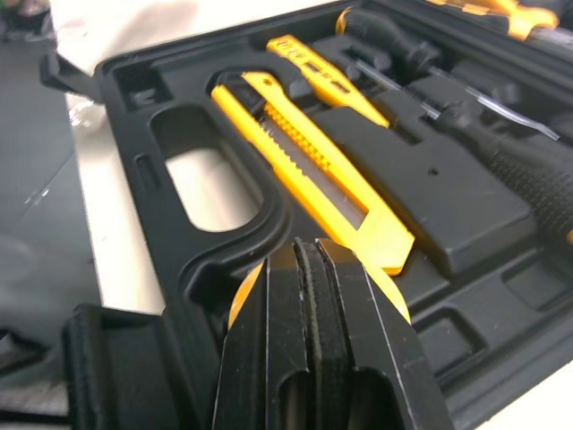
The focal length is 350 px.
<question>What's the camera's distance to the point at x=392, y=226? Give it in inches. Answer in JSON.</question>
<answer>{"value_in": 4.7}</answer>
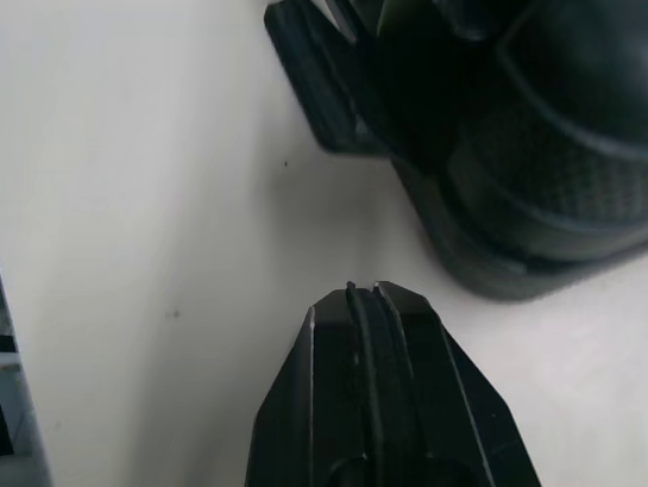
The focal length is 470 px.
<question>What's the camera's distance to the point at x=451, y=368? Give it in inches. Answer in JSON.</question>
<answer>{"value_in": 2.6}</answer>
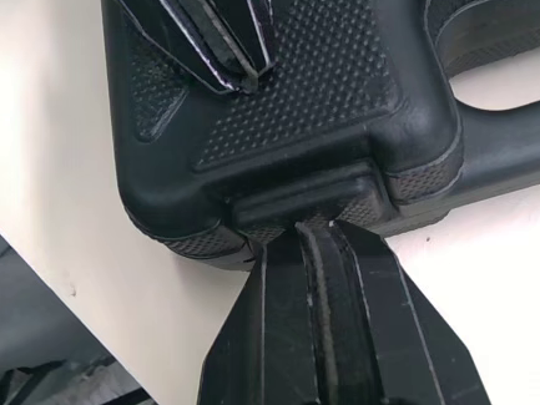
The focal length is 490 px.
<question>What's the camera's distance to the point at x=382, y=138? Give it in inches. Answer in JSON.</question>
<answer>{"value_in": 3.2}</answer>
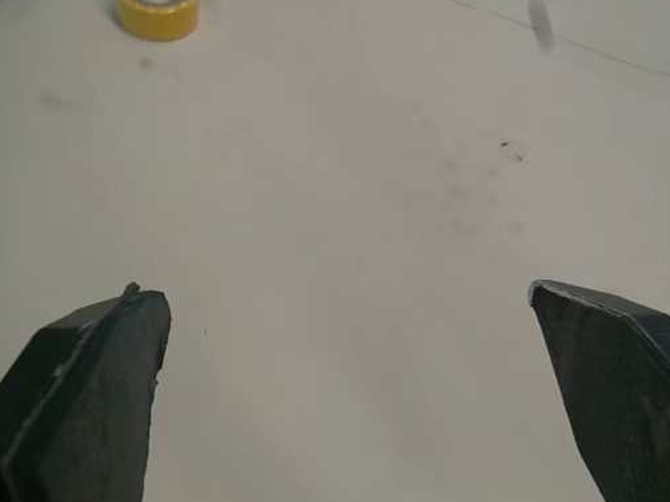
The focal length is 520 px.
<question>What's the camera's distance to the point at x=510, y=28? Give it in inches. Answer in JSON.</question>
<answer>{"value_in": 14.0}</answer>
